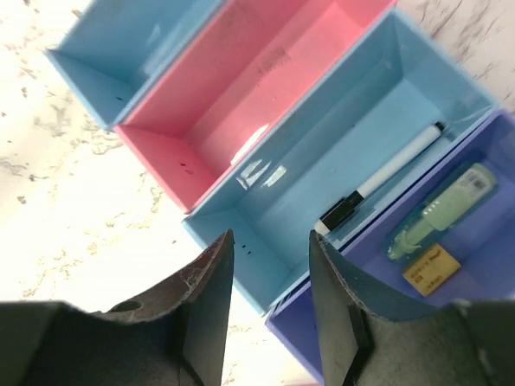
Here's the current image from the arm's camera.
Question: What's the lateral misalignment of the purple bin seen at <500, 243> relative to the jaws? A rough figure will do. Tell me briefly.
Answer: 14 cm to the right, roughly.

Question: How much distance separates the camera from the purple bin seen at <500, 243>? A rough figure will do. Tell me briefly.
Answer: Its depth is about 21 cm.

